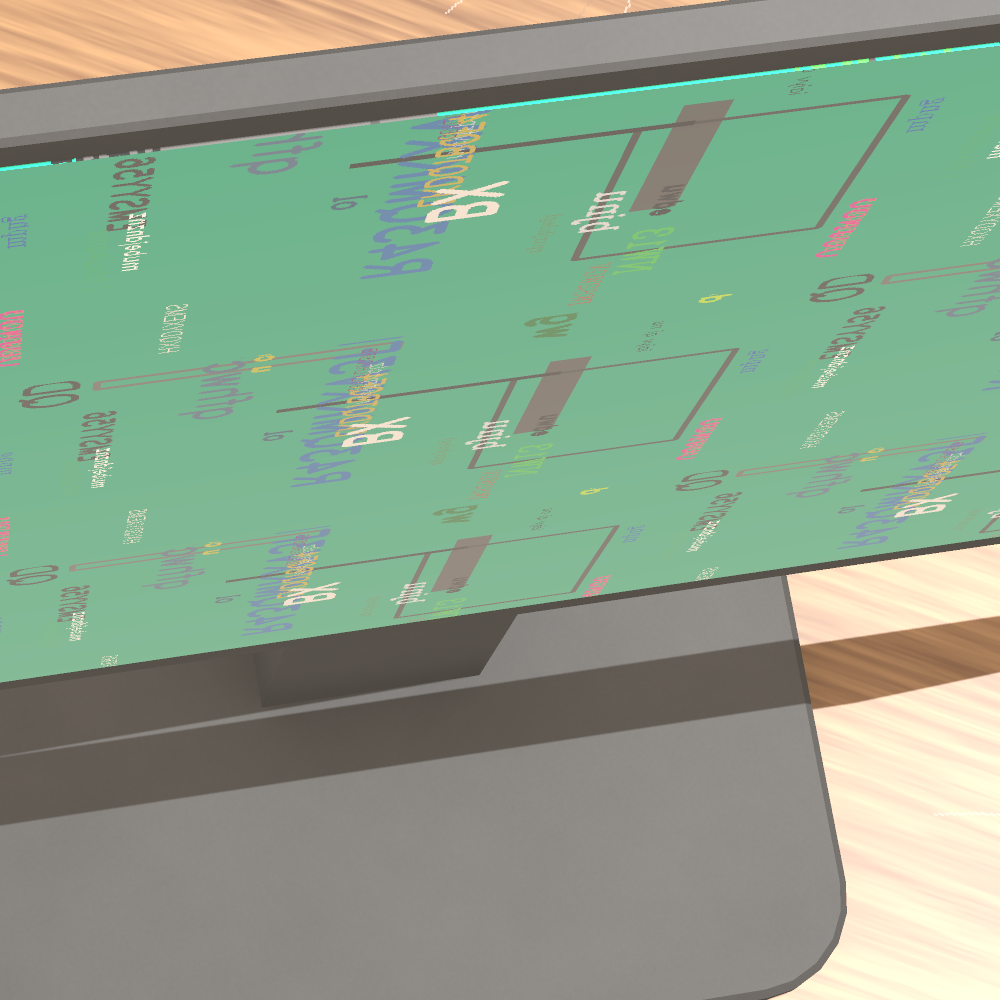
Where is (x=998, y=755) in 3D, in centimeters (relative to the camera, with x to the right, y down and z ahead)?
(12.7, 6.5, 106.0)

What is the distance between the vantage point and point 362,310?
0.65m

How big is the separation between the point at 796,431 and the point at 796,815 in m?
0.27

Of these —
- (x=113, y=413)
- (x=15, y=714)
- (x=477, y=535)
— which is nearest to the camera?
(x=113, y=413)

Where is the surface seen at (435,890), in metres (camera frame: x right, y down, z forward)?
(-0.016, 0.096, 1.023)

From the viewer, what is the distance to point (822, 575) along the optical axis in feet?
3.50

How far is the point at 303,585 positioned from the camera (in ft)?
2.77

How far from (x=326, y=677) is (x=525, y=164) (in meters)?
0.43

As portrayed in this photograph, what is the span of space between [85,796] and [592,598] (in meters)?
0.17

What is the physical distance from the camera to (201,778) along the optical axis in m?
1.02

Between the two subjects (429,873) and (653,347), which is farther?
(429,873)

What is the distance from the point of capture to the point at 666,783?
1037 mm

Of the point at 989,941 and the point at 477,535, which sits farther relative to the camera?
the point at 989,941

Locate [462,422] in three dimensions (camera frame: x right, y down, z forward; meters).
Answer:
(-0.007, -0.014, 0.732)

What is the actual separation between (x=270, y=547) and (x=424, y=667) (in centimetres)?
21.4

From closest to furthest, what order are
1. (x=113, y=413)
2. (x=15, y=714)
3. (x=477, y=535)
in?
(x=113, y=413), (x=477, y=535), (x=15, y=714)

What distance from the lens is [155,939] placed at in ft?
3.32

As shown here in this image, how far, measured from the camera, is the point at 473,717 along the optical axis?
103.5cm

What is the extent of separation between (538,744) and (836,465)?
231 millimetres

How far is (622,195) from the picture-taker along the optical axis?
612 mm

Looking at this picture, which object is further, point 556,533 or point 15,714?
point 15,714

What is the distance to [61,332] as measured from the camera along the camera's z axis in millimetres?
631

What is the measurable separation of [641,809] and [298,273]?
17.01 inches
